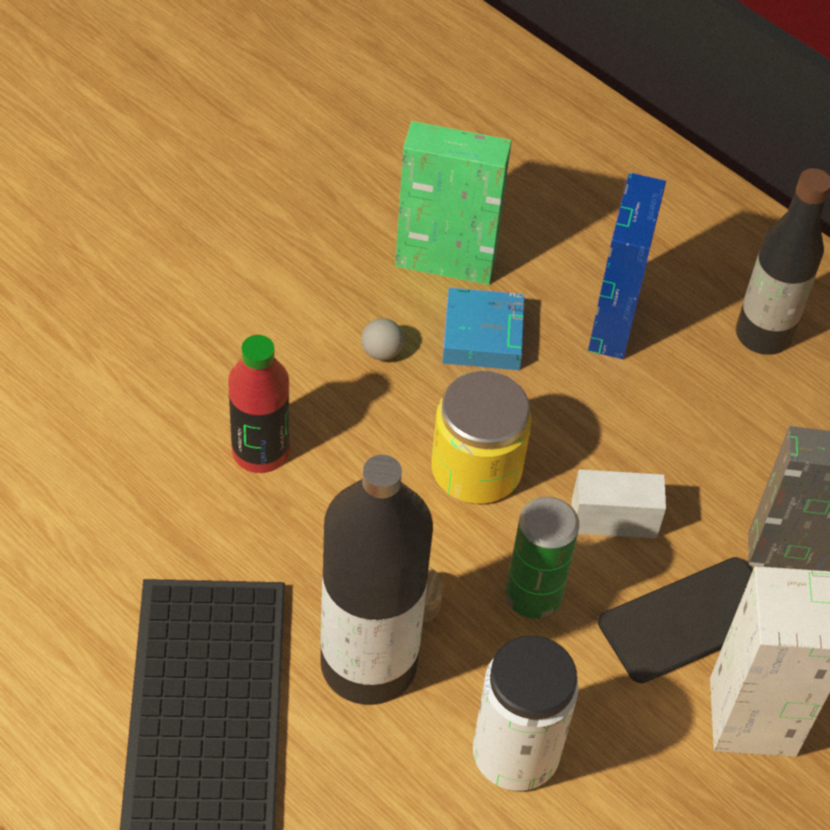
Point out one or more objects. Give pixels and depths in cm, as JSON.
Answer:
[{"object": "box", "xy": [626, 265], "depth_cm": 175.6}, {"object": "bottle", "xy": [374, 584], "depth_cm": 145.8}]

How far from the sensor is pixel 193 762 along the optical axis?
157.2 cm

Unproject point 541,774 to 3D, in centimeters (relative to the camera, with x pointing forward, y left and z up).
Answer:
(156.9, -10.8, -30.8)

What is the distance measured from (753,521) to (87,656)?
63.3 cm

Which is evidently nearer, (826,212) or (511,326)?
(511,326)

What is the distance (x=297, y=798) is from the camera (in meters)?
1.576

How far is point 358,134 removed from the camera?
2.035 m

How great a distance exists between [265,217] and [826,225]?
645 mm

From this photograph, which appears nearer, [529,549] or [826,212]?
[529,549]

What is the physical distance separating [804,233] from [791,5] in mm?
1828

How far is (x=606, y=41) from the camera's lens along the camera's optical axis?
2.178 m

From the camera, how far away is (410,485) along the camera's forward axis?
1768 mm

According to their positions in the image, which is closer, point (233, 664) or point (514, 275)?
point (233, 664)

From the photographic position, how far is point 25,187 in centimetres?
196.3

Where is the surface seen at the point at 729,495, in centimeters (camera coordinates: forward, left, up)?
(178.2, -30.6, -7.8)

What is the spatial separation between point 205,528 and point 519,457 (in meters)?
0.304

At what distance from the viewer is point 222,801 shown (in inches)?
61.25

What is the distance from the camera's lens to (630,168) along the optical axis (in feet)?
6.652
